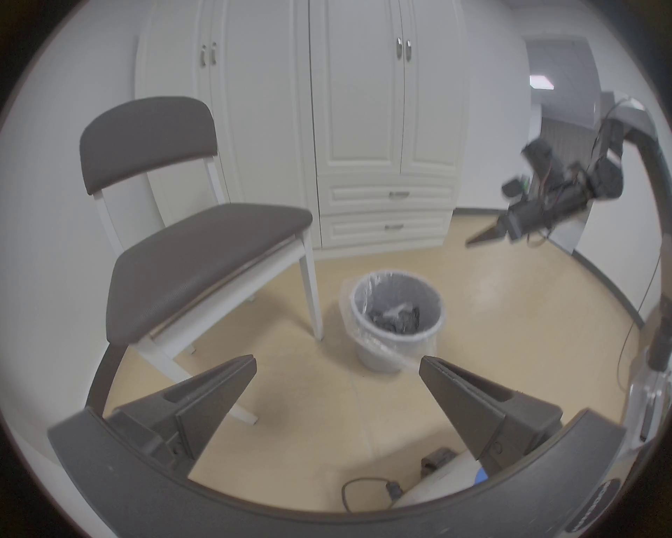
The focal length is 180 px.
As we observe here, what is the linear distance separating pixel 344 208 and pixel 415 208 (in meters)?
0.388

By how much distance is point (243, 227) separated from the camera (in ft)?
0.973

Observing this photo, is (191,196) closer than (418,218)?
Yes

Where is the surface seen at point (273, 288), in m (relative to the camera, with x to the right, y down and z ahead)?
(-0.296, 0.085, 0.828)

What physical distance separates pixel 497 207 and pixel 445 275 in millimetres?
1706

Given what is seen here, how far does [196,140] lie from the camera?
361 mm

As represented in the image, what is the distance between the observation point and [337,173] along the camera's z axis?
738 mm

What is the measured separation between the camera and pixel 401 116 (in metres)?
0.622

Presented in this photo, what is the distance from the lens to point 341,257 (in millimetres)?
1026

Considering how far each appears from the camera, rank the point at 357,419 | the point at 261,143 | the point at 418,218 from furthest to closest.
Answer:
the point at 418,218, the point at 261,143, the point at 357,419

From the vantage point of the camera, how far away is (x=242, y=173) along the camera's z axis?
66.3 cm

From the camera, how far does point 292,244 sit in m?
0.358

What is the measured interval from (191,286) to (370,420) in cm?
50.1

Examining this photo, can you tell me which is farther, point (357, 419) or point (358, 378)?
point (358, 378)

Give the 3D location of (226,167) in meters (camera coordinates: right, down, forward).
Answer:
(-0.464, -0.434, 0.632)

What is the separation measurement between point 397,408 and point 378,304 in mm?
300

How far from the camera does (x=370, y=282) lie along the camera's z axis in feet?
1.594

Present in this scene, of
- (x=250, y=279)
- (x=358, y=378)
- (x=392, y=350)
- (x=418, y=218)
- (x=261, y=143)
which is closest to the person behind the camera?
(x=250, y=279)

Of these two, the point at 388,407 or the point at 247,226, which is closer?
the point at 247,226

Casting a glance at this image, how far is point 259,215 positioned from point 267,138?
0.509m

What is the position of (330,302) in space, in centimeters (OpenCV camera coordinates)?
(-2.3, 13.4, 74.9)

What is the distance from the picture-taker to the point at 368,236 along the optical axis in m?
0.965

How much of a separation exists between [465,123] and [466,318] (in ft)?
3.181
